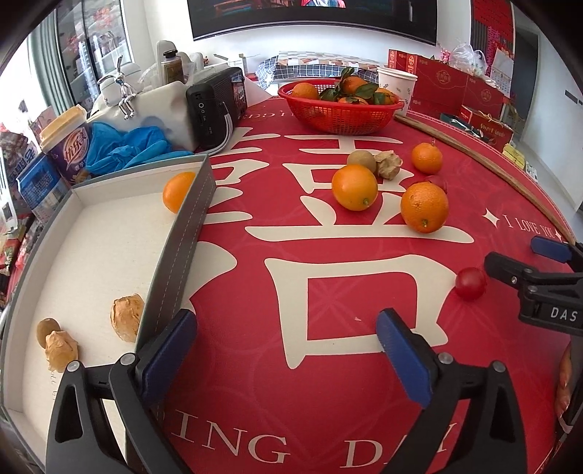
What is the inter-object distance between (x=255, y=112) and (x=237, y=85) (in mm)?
75

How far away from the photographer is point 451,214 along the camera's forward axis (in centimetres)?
16.1

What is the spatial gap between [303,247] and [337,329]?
0.195 feet

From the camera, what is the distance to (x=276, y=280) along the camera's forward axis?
0.136 metres

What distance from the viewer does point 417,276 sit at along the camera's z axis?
129 mm

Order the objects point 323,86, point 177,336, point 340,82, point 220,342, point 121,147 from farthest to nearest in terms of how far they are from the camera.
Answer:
point 323,86 → point 340,82 → point 121,147 → point 220,342 → point 177,336

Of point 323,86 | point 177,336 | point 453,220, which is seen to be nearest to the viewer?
point 177,336

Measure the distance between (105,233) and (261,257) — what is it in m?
0.168

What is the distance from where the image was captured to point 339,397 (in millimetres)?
92

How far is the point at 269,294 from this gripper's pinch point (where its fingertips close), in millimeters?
13

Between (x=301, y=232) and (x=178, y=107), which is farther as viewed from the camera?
(x=178, y=107)

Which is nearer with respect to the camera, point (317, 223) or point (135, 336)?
point (135, 336)

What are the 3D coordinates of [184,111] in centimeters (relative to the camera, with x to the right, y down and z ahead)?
(-11.7, -15.8, 20.4)

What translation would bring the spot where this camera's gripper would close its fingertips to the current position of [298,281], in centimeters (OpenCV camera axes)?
(0.8, -1.5, 0.4)

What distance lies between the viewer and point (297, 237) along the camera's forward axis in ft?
0.510

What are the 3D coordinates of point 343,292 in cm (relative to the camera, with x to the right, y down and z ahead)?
(3.4, 2.6, 12.8)

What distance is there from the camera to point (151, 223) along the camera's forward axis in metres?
0.172

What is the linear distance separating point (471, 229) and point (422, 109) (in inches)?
54.00

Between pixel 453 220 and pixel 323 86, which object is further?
pixel 323 86

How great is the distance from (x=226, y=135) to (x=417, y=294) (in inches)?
9.54

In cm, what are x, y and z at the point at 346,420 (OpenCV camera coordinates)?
(3.0, 8.5, 8.4)

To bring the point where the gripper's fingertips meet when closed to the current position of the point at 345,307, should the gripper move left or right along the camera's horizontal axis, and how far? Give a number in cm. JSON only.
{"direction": "right", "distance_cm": 3.4}

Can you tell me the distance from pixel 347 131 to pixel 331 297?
211 millimetres

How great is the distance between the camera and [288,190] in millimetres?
187

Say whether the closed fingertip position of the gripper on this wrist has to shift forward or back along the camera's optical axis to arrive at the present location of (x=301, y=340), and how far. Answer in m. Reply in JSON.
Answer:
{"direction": "back", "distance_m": 0.018}

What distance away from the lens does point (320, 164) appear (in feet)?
0.691

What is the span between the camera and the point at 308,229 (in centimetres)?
15.9
